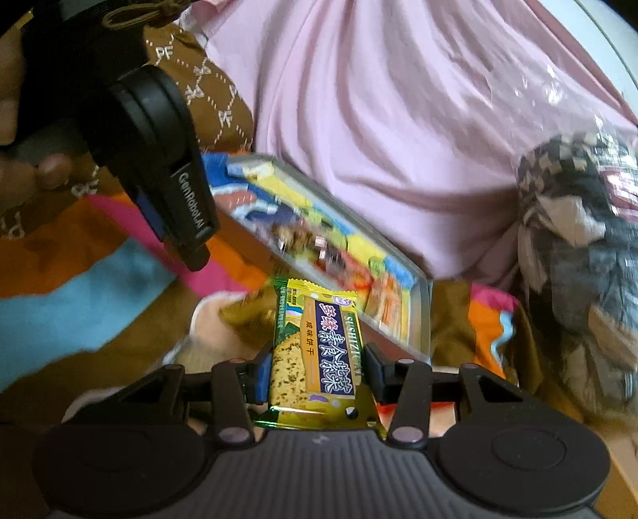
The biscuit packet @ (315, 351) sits 5 in from the camera.
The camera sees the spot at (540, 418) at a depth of 2 in.
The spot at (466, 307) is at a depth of 16 in.
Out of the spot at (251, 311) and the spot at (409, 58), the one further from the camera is the spot at (409, 58).
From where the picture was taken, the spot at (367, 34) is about 18 in away.
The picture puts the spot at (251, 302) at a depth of 10 in.
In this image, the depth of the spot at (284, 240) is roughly 13 in.
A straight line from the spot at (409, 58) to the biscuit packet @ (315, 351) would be 24 in long.
